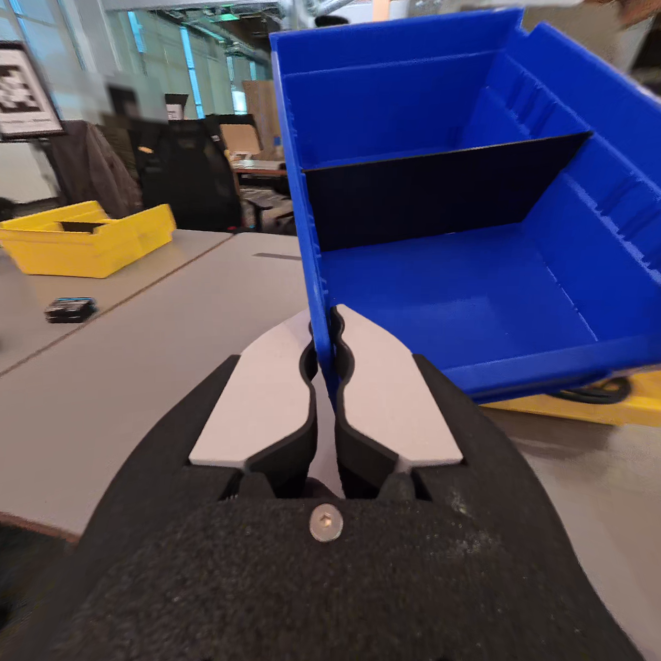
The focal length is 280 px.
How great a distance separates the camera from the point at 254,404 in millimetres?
77

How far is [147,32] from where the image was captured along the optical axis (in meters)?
4.955

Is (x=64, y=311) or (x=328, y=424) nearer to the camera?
(x=328, y=424)

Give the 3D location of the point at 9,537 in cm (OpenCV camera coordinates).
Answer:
(-99.9, 64.3, 86.3)

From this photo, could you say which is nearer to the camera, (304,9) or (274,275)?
(274,275)

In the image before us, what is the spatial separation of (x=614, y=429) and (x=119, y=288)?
80.1cm

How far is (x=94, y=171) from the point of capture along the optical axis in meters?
2.106

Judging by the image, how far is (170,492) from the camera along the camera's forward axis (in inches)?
2.24

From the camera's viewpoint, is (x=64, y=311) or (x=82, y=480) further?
(x=64, y=311)

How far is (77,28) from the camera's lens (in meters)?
4.222

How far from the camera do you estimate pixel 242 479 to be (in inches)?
2.37

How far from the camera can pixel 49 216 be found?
65.7 cm

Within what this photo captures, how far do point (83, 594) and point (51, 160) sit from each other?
75.91 inches

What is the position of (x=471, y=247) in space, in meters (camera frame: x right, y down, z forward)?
(0.122, -0.071, 0.239)

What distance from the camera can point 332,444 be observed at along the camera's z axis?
27.8cm

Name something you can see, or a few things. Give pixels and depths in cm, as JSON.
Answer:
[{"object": "black divider", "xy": [429, 193], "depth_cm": 20.6}, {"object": "empty blue bin", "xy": [465, 304], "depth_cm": 21.6}, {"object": "small black box", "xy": [70, 310], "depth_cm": 45.4}]

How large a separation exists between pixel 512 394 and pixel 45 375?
0.501 meters
